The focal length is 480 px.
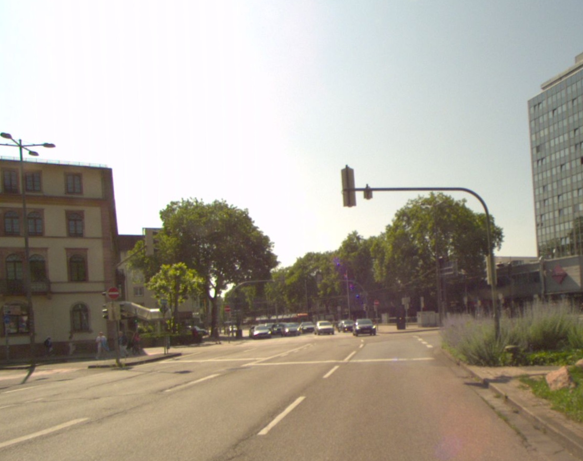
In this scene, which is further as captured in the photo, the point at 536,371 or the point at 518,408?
the point at 536,371

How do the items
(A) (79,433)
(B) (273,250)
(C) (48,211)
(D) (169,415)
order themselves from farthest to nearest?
(B) (273,250)
(C) (48,211)
(D) (169,415)
(A) (79,433)

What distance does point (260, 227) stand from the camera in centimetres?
7360

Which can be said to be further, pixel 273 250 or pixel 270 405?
pixel 273 250

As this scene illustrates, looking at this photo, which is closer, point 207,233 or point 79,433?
point 79,433

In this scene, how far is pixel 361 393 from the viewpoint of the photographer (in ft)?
32.2

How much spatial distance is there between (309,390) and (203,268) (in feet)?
181

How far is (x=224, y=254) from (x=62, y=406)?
178 feet

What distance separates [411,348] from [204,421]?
607 inches

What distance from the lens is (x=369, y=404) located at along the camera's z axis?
331 inches

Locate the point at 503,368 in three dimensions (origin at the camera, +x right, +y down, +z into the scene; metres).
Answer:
(5.25, 3.33, 10.74)

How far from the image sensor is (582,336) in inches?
424

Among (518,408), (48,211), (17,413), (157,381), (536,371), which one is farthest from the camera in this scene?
(48,211)

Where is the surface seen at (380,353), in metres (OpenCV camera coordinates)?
(3.83, 5.13, 19.29)

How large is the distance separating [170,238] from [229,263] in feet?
26.5

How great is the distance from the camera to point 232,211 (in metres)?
67.1

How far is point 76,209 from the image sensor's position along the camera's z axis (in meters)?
45.2

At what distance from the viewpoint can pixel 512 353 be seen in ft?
35.4

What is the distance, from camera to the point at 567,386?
682 cm

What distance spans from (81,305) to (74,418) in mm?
37250

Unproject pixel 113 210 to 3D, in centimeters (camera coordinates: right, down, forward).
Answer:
(-1577, -133, 4876)

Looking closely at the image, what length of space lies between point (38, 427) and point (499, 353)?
10156 millimetres

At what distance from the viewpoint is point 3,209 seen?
43381mm
